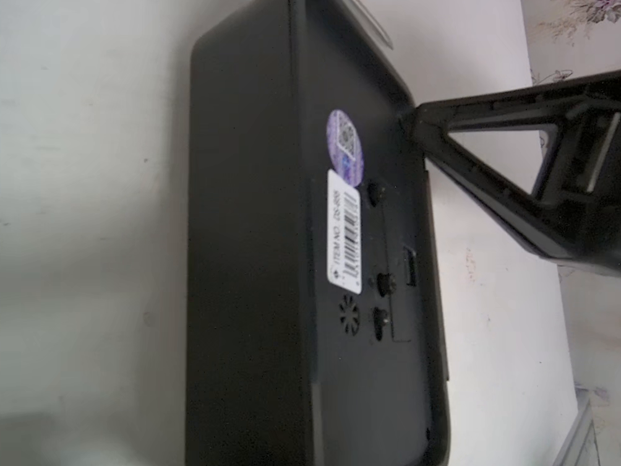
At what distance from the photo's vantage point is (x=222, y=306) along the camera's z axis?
112mm

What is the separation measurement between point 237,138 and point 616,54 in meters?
0.698

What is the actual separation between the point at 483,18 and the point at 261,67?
0.401 m

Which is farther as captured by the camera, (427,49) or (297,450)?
(427,49)

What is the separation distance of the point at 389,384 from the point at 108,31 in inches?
5.19

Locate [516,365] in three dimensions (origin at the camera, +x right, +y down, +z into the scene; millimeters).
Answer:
(192, 117, 382)

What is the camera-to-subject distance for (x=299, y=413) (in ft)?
0.298

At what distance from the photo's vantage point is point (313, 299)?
0.325 feet

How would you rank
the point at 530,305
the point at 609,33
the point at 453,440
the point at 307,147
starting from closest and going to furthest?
the point at 307,147
the point at 453,440
the point at 530,305
the point at 609,33

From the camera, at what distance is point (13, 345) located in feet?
0.317

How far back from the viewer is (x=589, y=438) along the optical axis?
581 millimetres

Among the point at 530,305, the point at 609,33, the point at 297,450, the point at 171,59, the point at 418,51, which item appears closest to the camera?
the point at 297,450

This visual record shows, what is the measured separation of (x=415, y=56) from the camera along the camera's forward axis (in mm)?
295

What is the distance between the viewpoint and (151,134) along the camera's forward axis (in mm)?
132

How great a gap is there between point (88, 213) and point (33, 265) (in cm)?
1.9

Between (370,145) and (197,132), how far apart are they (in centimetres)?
6.0

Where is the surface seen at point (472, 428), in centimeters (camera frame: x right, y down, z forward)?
(11.6, 13.1, 28.9)

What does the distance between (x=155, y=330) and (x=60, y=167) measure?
4.9cm

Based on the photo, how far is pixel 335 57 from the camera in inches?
5.65

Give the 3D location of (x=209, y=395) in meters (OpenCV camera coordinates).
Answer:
(-0.027, 0.041, 0.109)

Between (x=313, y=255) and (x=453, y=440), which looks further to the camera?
(x=453, y=440)

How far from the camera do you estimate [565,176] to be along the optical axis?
15.7 centimetres

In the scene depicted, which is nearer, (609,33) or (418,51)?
(418,51)
